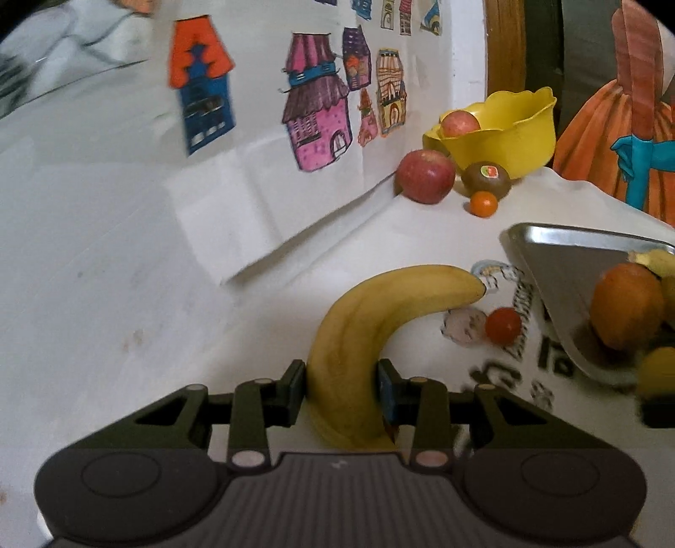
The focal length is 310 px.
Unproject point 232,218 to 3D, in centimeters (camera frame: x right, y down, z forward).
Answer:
(-6.3, -4.3, 17.4)

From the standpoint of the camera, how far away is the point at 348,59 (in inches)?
8.44

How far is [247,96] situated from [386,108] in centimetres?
19.3

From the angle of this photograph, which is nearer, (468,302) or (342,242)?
(468,302)

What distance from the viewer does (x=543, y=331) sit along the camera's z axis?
18.9 centimetres

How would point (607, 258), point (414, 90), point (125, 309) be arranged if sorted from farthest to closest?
point (414, 90), point (607, 258), point (125, 309)

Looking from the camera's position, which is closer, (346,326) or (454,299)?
(346,326)

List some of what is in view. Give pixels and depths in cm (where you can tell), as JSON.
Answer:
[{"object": "banana", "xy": [371, 321], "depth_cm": 16.4}, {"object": "cherry tomato", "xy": [503, 326], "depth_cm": 17.5}, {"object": "orange", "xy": [627, 312]}, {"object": "apple", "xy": [426, 176], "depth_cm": 32.3}, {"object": "small tangerine", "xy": [483, 203], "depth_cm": 31.5}, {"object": "yellow bowl", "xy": [506, 135], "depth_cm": 31.2}]

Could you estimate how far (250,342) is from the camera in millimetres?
196

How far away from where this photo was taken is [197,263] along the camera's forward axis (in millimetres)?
171

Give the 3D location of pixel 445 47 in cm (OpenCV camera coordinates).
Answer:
(18.8, -43.6, 40.6)

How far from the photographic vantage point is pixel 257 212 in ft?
0.614

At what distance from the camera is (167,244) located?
0.151 metres

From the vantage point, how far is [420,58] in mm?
335

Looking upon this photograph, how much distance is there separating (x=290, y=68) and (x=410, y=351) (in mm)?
206

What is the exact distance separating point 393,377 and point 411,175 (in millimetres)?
273

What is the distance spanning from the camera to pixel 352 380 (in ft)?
0.449

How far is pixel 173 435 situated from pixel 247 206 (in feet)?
0.485
